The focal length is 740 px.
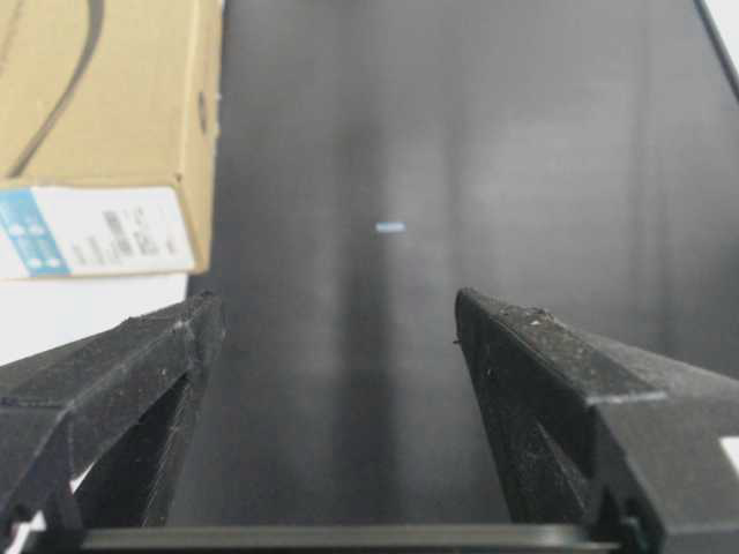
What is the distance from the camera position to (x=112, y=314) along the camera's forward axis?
1.258 ft

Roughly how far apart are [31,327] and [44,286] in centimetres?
2.4

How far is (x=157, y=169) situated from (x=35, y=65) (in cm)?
9.9

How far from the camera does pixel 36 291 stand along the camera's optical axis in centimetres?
38.6

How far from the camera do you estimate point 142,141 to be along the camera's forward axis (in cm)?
34.7

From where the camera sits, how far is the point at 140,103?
360 mm

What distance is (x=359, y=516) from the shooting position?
379 millimetres

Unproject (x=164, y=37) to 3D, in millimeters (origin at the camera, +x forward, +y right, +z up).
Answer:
(391, -102, 125)

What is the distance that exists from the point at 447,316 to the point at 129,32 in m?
0.239

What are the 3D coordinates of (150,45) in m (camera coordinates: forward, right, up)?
(0.386, -0.108, 0.119)

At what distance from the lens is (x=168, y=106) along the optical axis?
14.16 inches

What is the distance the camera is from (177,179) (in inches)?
13.36

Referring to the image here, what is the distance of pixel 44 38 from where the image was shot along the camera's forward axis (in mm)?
387

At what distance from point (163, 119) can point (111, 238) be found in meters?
0.065

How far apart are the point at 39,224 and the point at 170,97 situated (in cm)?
8.8

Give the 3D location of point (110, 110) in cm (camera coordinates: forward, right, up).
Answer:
(35.7, -12.0, 7.9)

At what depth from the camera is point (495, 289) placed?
0.449m

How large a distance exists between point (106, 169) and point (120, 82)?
0.057 metres
